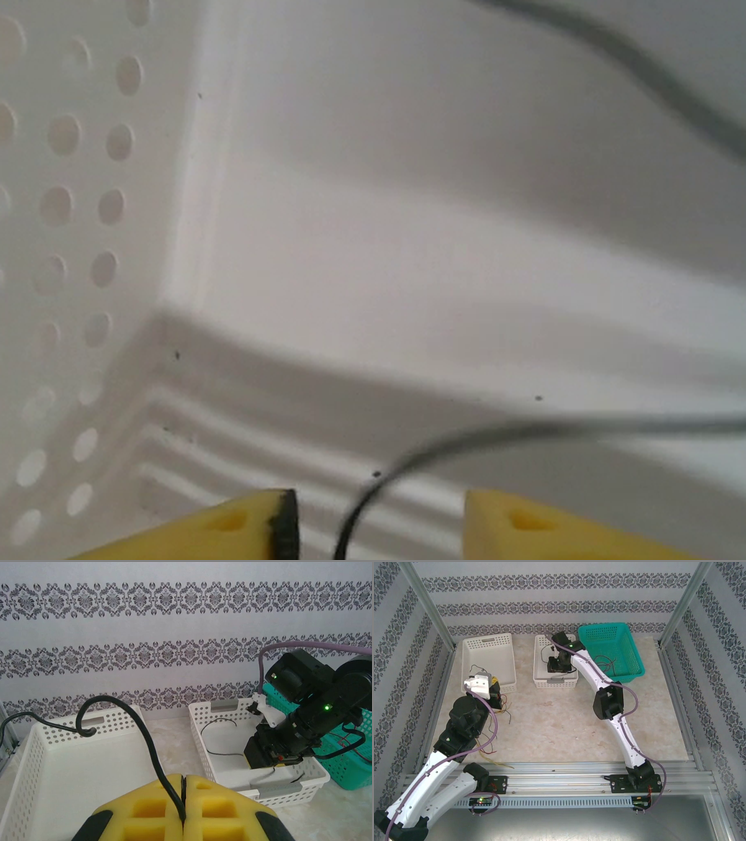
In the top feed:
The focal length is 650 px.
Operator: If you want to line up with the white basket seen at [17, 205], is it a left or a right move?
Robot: left
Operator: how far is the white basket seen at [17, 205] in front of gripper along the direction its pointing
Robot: 2.0 in
